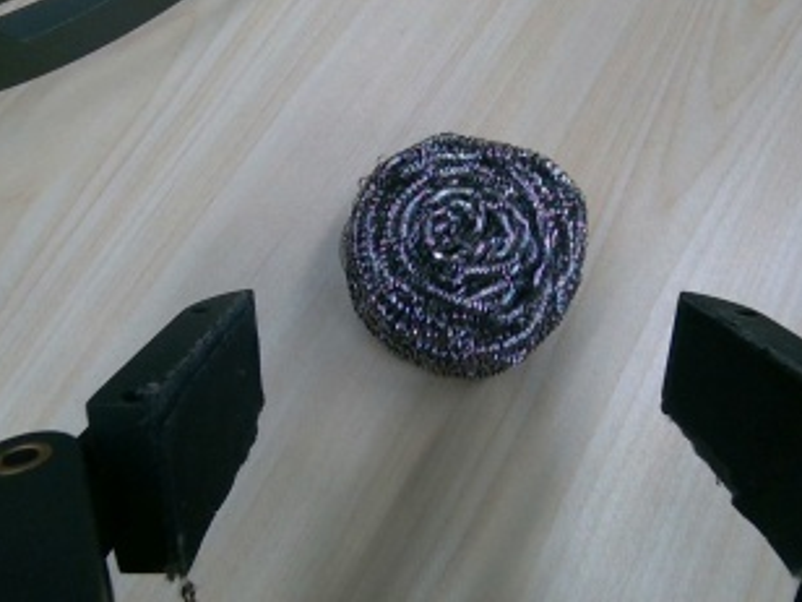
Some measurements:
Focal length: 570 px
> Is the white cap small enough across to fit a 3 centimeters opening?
I can't answer that: there isn't a white cap in the photo.
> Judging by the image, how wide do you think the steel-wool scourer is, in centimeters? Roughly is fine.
My estimate is 5 centimeters.
